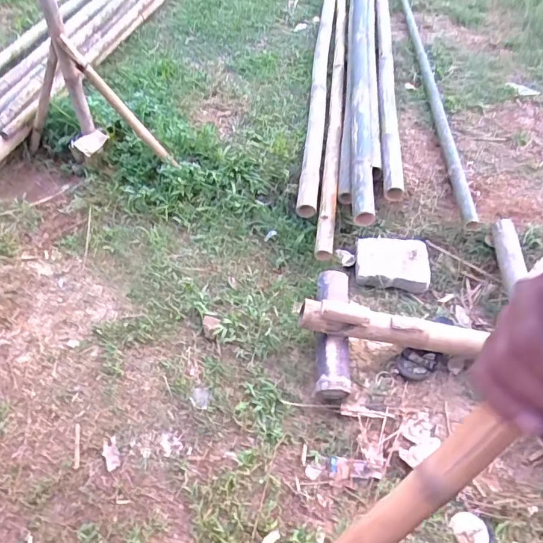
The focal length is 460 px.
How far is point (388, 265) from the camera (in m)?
1.626
